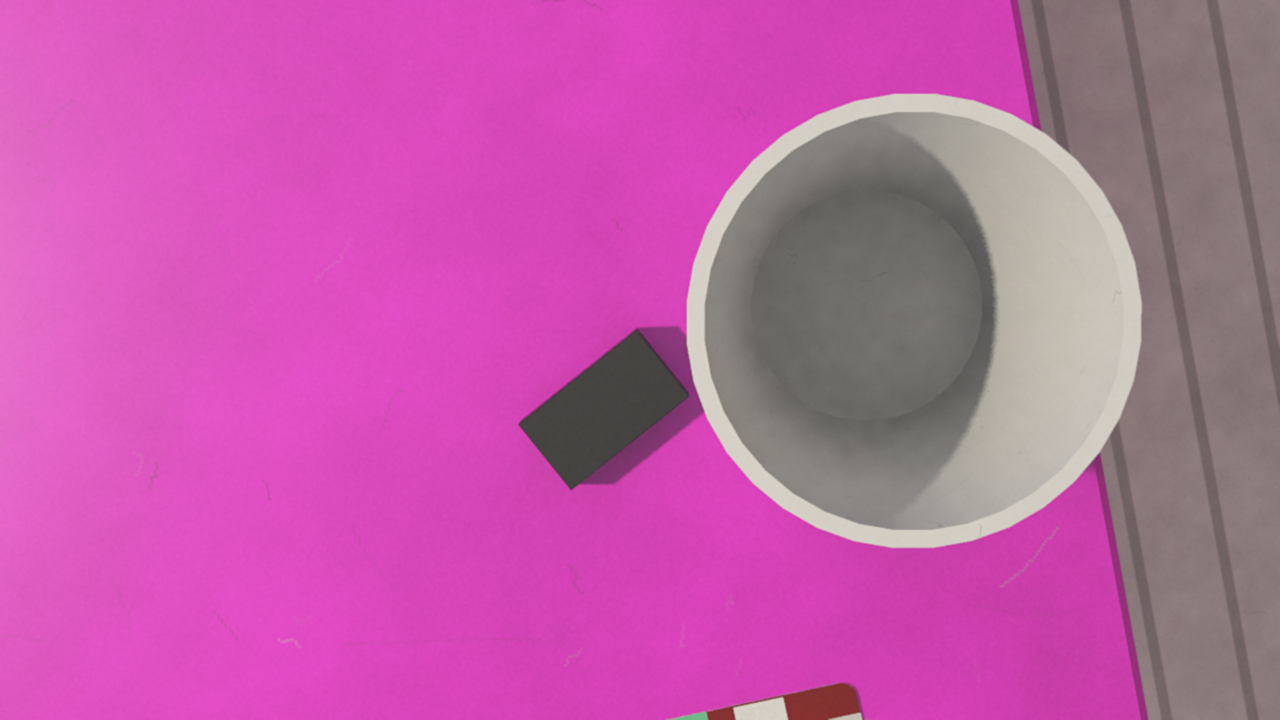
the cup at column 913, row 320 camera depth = 46 cm
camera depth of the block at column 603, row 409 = 45 cm
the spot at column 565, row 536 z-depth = 47 cm
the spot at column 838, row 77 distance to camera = 46 cm
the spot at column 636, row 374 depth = 45 cm
